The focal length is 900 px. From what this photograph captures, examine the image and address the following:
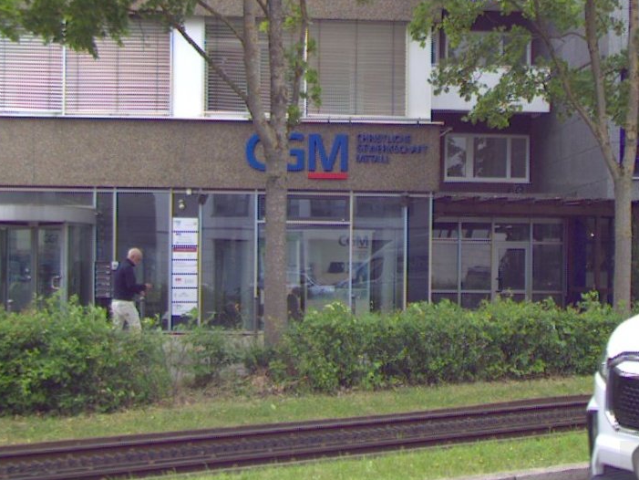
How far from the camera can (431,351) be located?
11.9 metres

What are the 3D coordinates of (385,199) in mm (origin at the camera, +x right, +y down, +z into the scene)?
(1621, -948, 22141)

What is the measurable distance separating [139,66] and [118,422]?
34.7ft

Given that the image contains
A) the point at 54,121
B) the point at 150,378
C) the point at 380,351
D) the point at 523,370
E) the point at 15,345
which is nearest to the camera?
the point at 15,345

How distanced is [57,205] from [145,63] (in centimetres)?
331

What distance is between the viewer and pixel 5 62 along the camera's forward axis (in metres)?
17.9

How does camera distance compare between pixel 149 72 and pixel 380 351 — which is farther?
pixel 149 72

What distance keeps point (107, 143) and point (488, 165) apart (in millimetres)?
18932

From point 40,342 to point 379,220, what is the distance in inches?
392

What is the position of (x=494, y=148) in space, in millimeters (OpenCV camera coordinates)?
(6544, -3277, 33625)

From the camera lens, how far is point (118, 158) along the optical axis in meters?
17.9

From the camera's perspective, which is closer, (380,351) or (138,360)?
(138,360)

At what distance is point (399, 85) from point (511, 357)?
24.0 feet

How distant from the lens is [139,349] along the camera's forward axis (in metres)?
10.4

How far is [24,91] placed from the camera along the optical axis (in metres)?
17.9

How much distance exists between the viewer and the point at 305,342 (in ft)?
36.9

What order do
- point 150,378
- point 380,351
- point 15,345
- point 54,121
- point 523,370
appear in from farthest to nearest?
point 54,121
point 523,370
point 380,351
point 150,378
point 15,345

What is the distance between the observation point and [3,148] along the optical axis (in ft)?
58.2

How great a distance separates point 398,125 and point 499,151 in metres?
16.2

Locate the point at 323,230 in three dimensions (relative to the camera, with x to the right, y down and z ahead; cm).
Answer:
(7, -20, 1887)

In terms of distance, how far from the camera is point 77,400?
31.4 ft

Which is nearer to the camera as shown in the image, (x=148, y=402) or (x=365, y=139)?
(x=148, y=402)

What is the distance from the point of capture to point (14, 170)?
17.8 metres
